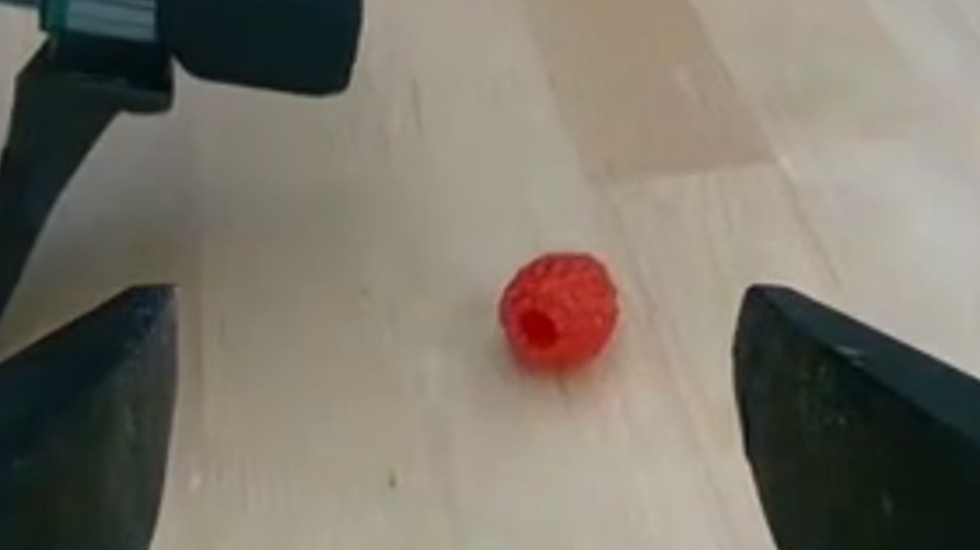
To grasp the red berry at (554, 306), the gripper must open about 2.3 cm.
